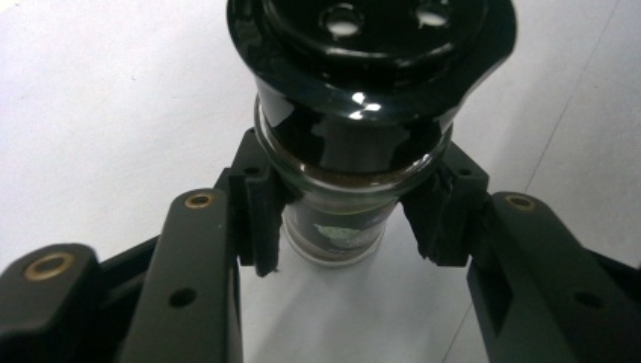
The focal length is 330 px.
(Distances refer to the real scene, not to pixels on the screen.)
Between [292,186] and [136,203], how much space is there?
107 mm

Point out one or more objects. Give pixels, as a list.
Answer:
- glass spice jar [340,220]

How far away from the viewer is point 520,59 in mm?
180

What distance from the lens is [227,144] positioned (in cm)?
15.4

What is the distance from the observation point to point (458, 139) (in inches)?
6.17

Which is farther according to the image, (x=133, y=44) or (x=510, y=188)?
(x=133, y=44)

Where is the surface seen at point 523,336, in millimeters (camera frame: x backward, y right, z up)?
(-38, 24, -18)

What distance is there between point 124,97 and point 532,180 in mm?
201

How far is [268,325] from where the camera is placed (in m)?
0.12

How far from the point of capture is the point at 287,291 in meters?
0.13

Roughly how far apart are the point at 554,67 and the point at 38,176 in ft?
0.86

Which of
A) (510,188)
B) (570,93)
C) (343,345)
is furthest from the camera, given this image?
(570,93)

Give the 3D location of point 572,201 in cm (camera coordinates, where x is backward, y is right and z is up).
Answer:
(-14.3, 11.2, -0.9)

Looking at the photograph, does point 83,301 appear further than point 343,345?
No

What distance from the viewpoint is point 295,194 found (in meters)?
0.07

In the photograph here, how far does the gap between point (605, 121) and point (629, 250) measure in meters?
0.07

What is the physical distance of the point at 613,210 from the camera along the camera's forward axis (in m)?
0.14

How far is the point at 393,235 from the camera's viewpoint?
136 mm
